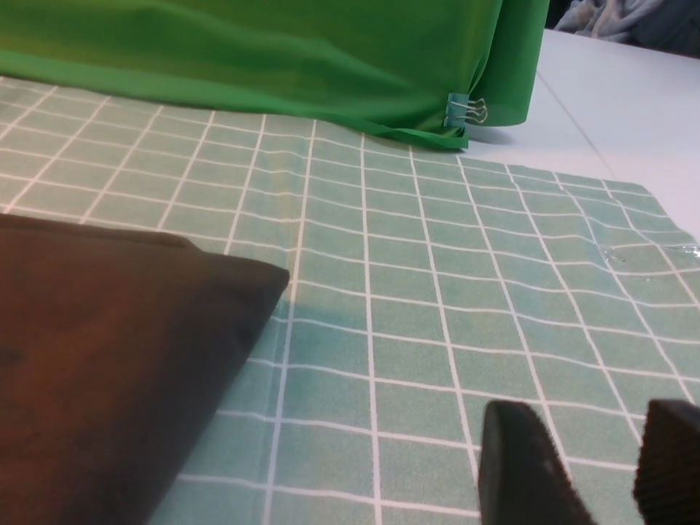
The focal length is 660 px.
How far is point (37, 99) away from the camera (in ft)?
1.977

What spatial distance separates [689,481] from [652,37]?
4.376 feet

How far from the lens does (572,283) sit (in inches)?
19.10

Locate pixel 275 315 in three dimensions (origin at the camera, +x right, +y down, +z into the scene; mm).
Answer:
(-45, 32, 397)

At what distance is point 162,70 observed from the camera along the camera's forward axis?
660 mm

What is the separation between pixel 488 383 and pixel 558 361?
0.057m

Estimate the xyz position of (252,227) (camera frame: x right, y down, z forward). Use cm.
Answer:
(-7.1, -2.5, 48.0)

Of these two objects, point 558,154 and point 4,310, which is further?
point 558,154

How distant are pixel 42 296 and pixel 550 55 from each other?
95.1cm

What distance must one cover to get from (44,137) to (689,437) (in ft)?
1.808

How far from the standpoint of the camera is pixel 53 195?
0.467 metres

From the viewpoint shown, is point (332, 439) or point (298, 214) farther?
point (298, 214)

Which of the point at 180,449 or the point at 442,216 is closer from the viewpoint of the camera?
the point at 180,449

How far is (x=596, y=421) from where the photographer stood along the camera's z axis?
364mm

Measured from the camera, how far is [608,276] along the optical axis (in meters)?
0.502

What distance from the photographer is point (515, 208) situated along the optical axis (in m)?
0.580

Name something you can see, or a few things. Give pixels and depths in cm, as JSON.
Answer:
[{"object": "white tabletop", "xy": [673, 131], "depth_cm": 85.5}]

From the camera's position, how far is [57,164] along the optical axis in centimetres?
50.8
